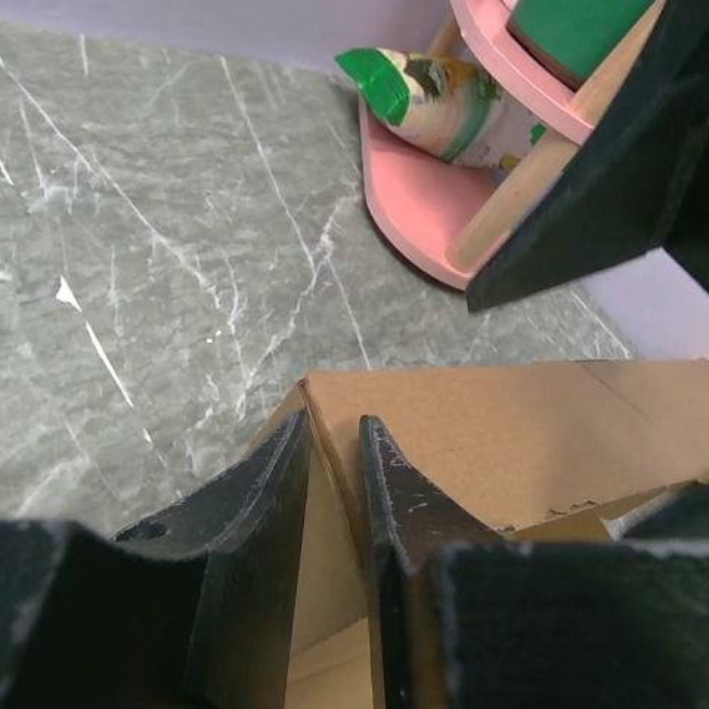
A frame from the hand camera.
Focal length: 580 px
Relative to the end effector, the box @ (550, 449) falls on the right.
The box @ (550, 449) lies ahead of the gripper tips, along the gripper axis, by 1.6 cm.
